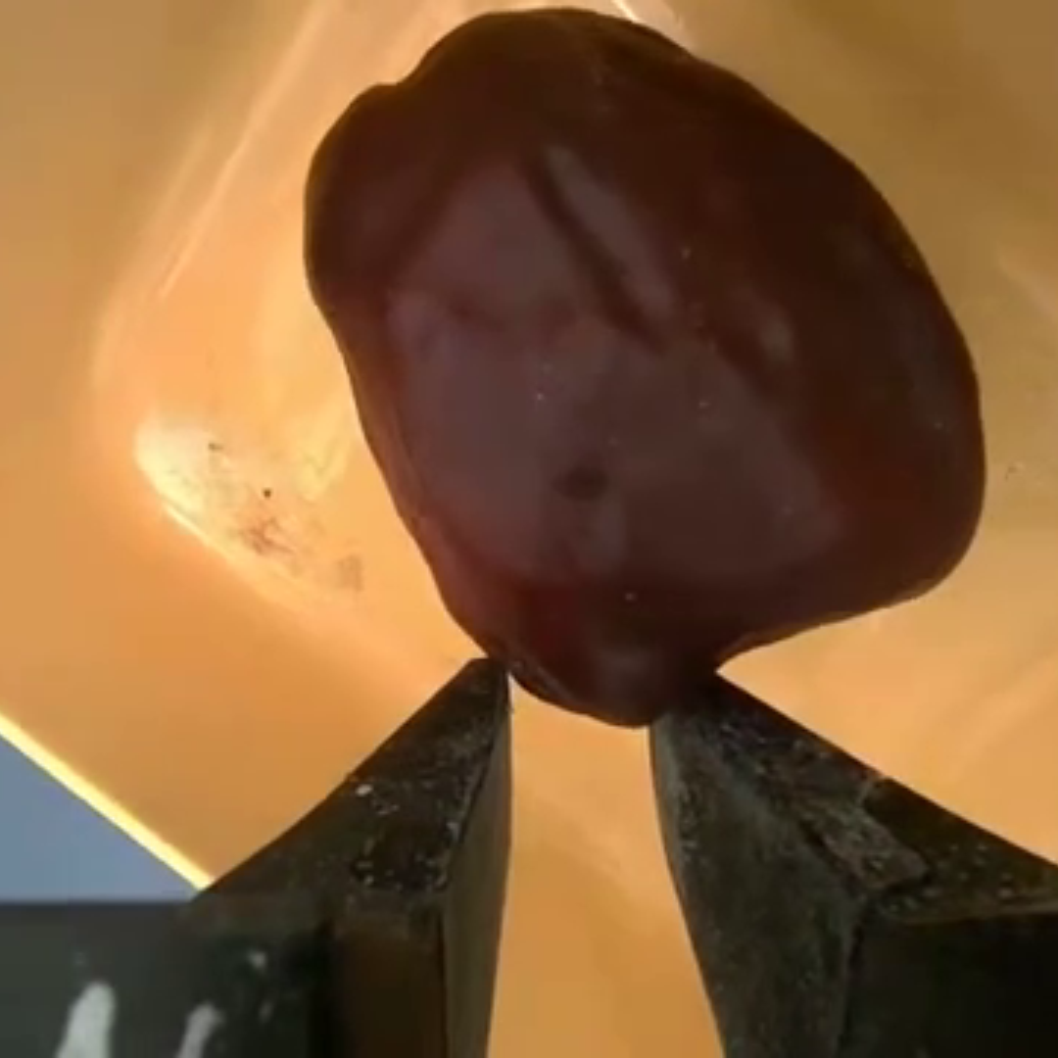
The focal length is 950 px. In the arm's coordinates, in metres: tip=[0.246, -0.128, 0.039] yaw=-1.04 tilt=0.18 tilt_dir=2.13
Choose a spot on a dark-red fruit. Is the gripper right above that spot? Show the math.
Dark-red fruit: at (645, 362)
Where the gripper would land: (585, 703)
Offset right in the image ~ 0.005 m
Offset up in the image ~ 0.041 m
Image right, in the arm's axes = (cos(yaw), sin(yaw)) = (cos(-1.04), sin(-1.04)) = (0.506, -0.862)
Image up, in the arm's axes = (-sin(yaw), cos(yaw)) = (0.862, 0.506)
Move = offset right * image right + offset up * image up = 0.005 * (0.506, -0.862) + 0.041 * (0.862, 0.506) = (0.038, 0.016) m
New position = tip + move = (0.246, -0.128) + (0.038, 0.016) = (0.284, -0.112) m
Distance to move = sqrt(0.038**2 + 0.016**2) = 0.041 m
Lined up (within 0.02 m)? 0.041 >= 0.02, so no
